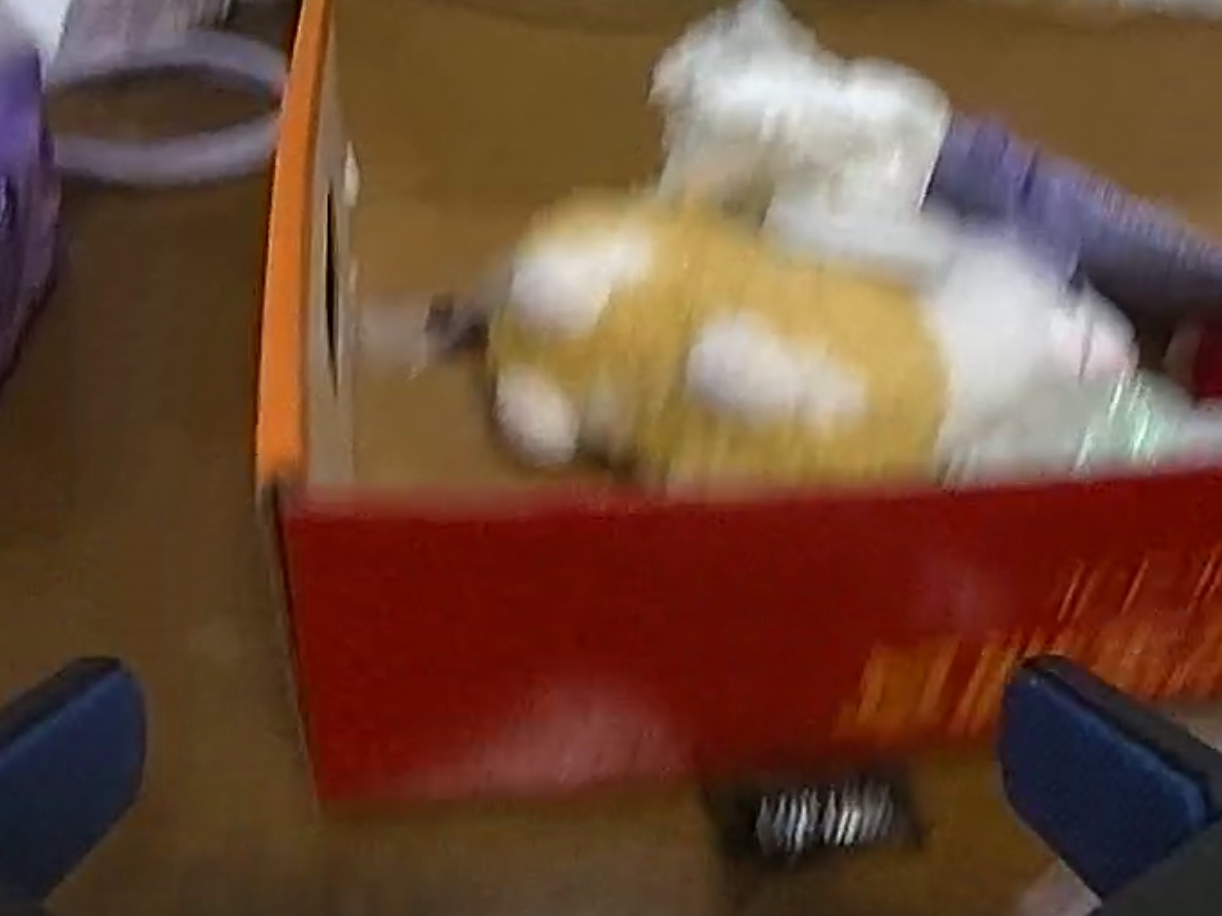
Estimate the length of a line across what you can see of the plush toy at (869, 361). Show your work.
Physical size ≈ 13.2 cm
Edges: (492, 317), (1116, 390)
Size in pixels = √((1116 - 492)² + (390 - 317)²) = 628 px
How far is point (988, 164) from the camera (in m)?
0.286
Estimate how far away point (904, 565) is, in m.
0.191
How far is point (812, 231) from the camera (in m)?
0.260
